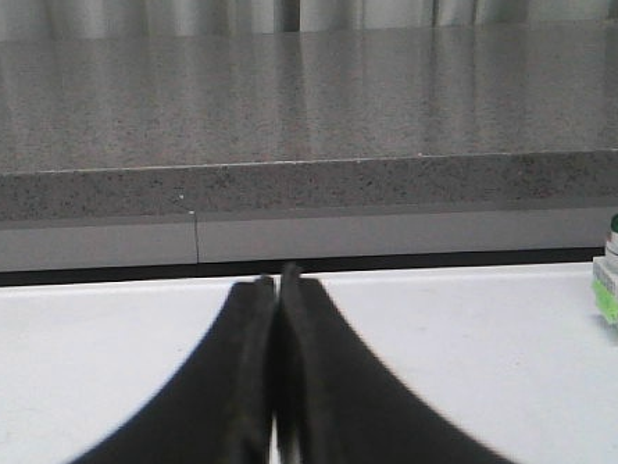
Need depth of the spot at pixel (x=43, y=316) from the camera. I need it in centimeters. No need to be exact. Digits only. 50
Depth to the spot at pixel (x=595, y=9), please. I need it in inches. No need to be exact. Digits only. 44
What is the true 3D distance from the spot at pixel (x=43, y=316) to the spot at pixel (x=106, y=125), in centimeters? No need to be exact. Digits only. 19
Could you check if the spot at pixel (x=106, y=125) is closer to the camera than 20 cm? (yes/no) no
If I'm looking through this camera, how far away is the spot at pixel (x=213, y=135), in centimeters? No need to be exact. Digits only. 57
